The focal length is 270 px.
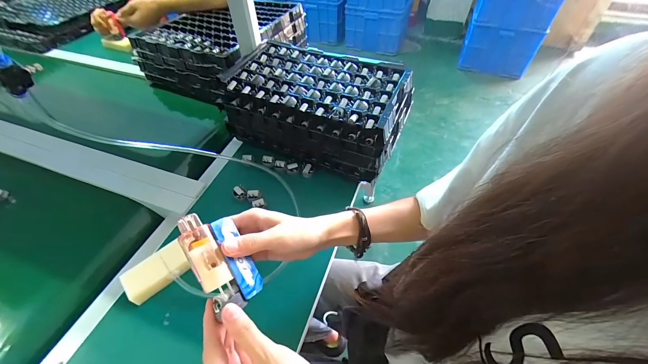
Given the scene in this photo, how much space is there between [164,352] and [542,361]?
44.7 cm

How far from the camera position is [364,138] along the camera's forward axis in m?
0.483

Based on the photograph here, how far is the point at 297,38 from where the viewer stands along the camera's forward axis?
2.869 feet

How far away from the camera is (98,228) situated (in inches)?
22.81

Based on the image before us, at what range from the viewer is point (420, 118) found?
1827mm

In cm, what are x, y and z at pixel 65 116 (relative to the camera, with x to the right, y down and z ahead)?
(-72.8, -18.4, 77.4)

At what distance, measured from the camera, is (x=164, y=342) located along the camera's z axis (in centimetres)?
39.9

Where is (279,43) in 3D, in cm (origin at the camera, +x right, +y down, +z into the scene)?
(-10.2, -31.5, 62.5)

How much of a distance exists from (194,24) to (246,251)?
833 mm

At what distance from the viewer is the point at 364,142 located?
48.4 cm

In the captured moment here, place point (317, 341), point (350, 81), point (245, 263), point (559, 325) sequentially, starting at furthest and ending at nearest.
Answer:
point (317, 341) > point (350, 81) > point (245, 263) > point (559, 325)

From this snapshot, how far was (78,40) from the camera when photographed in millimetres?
1016

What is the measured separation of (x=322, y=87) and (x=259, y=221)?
34.9 centimetres

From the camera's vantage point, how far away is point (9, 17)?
102.5 centimetres

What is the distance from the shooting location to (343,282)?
0.572 meters

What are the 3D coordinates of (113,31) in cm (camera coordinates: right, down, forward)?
(-71.7, -51.1, 93.4)

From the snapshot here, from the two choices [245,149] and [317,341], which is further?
[317,341]

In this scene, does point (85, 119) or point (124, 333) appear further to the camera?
point (85, 119)

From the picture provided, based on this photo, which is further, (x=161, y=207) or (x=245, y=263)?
(x=161, y=207)

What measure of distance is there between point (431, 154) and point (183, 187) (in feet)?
4.602

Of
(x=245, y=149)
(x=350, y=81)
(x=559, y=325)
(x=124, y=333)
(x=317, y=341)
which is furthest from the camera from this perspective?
(x=317, y=341)

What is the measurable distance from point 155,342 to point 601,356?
1.601 feet

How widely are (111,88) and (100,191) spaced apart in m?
0.546
